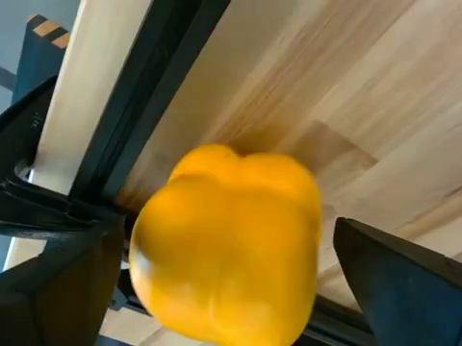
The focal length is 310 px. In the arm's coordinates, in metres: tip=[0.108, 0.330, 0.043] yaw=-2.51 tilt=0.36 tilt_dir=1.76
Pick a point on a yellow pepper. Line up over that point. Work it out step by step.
Yellow pepper: at (224, 245)
Going straight down, the gripper lands at: (231, 230)
Gap right in the image ≈ -0.001 m
Gap up in the image ≈ 0.005 m (measured parallel to the ground, though from here the point appears below the landing spot)
Image right, in the arm's axes = (cos(yaw), sin(yaw)) = (cos(-2.51), sin(-2.51)) = (-0.807, -0.590)
Image up, in the arm's axes = (-sin(yaw), cos(yaw)) = (0.590, -0.807)
Move = gap right × image right + gap up × image up = -0.001 × (-0.807, -0.590) + 0.005 × (0.590, -0.807) = (0.004, -0.003) m
Target = tip + move = (0.108, 0.330) + (0.004, -0.003) = (0.112, 0.327) m
Length of the move = √(0.004² + (-0.003)²) = 0.005 m
Lined up before the move (within 0.02 m)? 0.005 < 0.02, so yes
